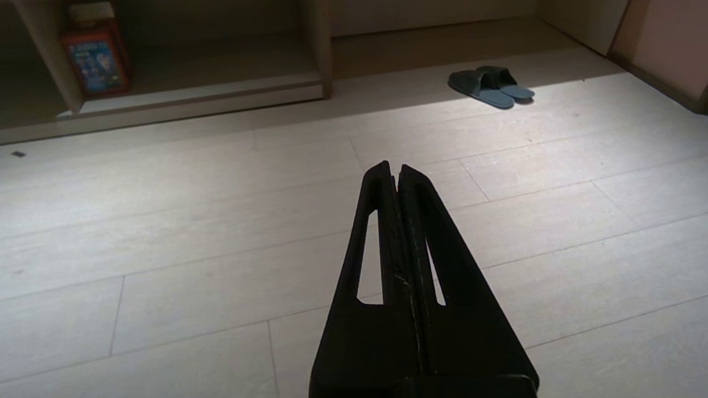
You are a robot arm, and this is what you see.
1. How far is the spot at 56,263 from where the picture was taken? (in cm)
95.7
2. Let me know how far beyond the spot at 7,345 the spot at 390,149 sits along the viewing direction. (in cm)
44.6
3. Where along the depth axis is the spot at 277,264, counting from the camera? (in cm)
94.3
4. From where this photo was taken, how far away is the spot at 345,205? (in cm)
107.9
